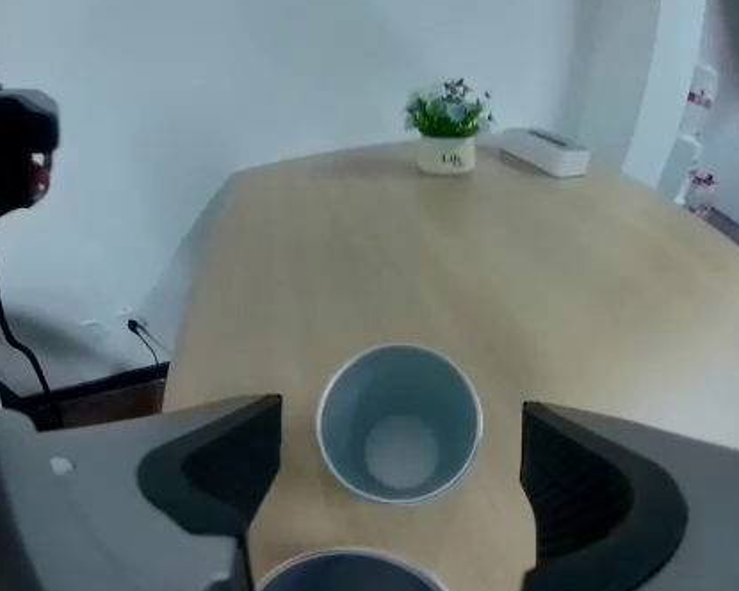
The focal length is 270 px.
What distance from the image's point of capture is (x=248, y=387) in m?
0.231

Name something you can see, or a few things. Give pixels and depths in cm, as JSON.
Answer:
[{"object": "table", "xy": [588, 285], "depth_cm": 27.2}, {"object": "flower pot", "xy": [446, 136], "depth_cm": 46.2}, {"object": "white box", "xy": [544, 153], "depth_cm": 50.3}]

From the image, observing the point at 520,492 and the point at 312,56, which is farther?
the point at 312,56

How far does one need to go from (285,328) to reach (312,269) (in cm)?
9.3

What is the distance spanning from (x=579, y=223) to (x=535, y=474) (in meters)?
0.460

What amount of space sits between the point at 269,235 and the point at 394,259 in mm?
205

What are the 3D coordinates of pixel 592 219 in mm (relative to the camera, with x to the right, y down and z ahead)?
(394, -129, 374)

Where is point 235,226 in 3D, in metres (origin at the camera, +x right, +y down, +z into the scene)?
(-0.234, -0.116, 0.437)

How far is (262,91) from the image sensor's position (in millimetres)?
554

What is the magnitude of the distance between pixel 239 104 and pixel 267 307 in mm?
602

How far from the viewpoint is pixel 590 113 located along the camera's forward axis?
0.765m

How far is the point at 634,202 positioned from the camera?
16.39 inches

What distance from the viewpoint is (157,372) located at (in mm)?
1102

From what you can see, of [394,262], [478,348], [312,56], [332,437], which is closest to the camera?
[332,437]

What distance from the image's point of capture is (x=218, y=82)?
50.6 cm

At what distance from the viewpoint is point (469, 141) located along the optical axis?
0.471 metres

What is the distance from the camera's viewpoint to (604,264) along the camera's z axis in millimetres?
295

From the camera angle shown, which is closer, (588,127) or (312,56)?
(312,56)
